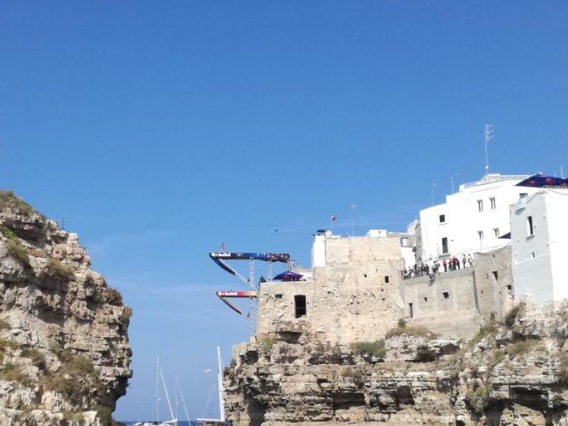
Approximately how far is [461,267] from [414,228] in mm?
19545

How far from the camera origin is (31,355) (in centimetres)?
2564

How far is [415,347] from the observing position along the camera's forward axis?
2159 inches

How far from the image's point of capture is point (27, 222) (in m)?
31.7

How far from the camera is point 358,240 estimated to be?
63602 mm

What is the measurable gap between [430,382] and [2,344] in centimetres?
3339

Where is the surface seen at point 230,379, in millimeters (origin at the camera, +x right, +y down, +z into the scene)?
(-4600, 14336, 65352)

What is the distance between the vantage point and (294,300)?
207 feet

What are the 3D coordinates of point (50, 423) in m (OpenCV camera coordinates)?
(-7.13, 6.43, 22.88)

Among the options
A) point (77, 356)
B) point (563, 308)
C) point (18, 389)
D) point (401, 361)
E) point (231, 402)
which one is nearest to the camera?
point (18, 389)

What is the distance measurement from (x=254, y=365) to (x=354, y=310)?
9218 mm

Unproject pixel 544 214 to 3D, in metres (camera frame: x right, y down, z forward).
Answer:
(16.24, 0.13, 48.97)

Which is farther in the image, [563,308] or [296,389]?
[296,389]

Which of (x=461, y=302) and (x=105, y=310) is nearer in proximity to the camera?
(x=105, y=310)

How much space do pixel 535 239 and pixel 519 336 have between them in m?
6.76

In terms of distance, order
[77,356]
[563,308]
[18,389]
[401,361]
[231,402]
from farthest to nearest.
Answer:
1. [231,402]
2. [401,361]
3. [563,308]
4. [77,356]
5. [18,389]

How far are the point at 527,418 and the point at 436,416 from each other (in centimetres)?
826

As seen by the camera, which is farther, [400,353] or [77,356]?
[400,353]

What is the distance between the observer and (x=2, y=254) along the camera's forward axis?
27.5 m

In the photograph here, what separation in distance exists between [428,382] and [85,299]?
28.2 meters

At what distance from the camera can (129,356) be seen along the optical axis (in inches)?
1303

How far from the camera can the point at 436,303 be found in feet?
193

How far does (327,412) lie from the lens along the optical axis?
56596mm
